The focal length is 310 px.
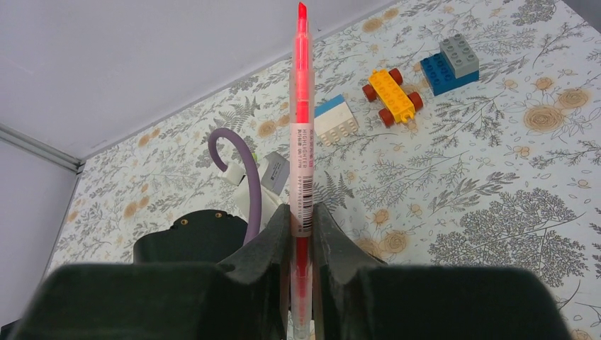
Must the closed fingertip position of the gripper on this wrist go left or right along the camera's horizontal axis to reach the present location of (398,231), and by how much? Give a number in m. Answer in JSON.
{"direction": "right", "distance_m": 0.123}

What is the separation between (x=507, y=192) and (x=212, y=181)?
0.476 meters

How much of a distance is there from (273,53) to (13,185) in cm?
75.0

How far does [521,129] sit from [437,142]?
9.8cm

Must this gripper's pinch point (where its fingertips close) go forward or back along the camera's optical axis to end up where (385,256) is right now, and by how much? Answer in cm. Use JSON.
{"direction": "forward", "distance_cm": 23.5}

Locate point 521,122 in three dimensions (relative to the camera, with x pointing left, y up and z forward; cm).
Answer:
(-27.9, 6.5, 38.7)

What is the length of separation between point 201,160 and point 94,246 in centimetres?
30.9

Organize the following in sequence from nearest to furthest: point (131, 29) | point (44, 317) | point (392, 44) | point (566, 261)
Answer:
point (44, 317) → point (566, 261) → point (392, 44) → point (131, 29)

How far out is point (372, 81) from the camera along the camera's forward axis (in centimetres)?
49.3

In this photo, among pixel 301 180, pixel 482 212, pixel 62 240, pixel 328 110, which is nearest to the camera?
pixel 301 180

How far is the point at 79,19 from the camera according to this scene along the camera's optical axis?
585 millimetres

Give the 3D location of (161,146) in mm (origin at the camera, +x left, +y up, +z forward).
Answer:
(341, 64, 732)

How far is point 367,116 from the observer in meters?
0.501

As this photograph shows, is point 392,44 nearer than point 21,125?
Yes

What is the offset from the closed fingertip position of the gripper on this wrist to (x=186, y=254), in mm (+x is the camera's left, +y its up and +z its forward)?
(65, -28, 23)

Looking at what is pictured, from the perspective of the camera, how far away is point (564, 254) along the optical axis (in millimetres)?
308

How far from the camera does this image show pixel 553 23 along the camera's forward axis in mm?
431

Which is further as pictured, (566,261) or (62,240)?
(62,240)

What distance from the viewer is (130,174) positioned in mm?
737

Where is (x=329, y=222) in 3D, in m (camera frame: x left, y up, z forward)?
(-0.010, -0.019, 0.116)

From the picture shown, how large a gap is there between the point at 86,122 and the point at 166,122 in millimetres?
229

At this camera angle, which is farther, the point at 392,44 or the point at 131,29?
the point at 131,29

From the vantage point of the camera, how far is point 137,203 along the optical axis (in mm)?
668

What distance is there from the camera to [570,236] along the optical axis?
31.2cm

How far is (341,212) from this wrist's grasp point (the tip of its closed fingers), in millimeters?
299

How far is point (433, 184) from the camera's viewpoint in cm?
40.0

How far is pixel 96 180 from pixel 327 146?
0.651 meters
